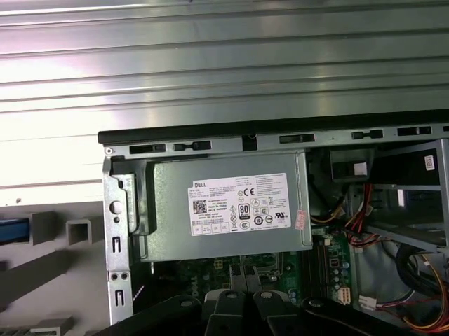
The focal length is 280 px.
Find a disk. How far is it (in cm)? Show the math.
Position in the image: (14, 229)
Edge pixels: (15, 219), (15, 242)
Size in the image = 242 − 219 = 23 px
Actual size ≈ 2.6 cm
Distance from the camera = focal length × actual size / size in the image = 280 × 2.6 / 23 = 31.7 cm
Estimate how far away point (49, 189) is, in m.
0.370
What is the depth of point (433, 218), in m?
0.319
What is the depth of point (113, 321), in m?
0.192
